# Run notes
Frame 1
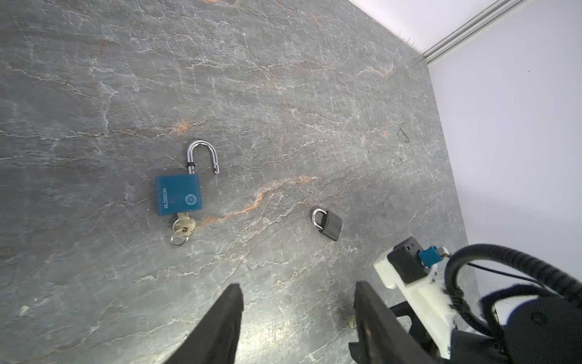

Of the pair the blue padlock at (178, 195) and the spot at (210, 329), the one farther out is the blue padlock at (178, 195).
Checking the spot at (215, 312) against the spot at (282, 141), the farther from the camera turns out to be the spot at (282, 141).
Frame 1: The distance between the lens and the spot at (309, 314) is 10 inches.
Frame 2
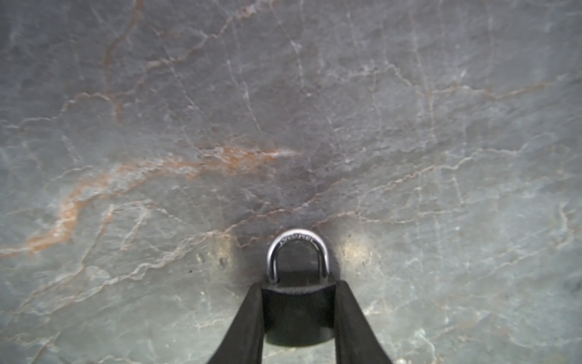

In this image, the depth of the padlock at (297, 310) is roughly 3 inches.
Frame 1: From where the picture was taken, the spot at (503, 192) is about 21 inches away.
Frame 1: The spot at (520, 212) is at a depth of 20 inches.
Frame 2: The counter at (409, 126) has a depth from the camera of 3 inches.
